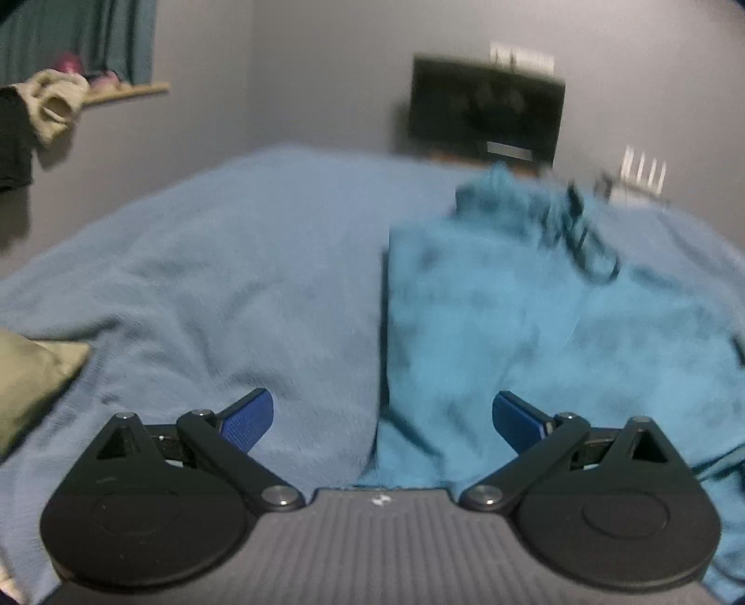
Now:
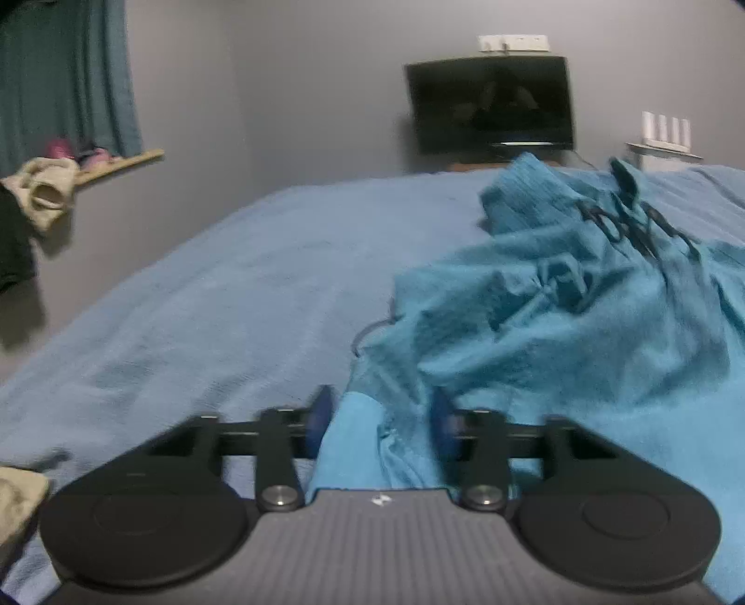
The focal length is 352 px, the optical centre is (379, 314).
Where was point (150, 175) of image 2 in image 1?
[152, 106]
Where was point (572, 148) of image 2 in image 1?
[550, 161]
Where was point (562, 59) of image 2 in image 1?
[562, 84]
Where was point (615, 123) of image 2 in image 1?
[597, 151]
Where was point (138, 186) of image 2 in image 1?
[139, 115]
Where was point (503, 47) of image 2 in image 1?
[511, 59]
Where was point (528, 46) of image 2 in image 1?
[534, 65]
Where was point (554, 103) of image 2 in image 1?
[544, 120]
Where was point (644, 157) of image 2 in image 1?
[614, 189]
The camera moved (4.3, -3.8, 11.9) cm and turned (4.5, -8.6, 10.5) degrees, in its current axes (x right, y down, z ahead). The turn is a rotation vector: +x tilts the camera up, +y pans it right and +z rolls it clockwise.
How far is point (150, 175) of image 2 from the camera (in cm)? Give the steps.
In image 1: (152, 106)
Lens distortion: too large to triangulate
Depth ≈ 142.4 cm
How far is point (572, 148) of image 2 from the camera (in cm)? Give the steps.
In image 1: (550, 161)
Lens distortion: too large to triangulate
Depth ≈ 145.9 cm
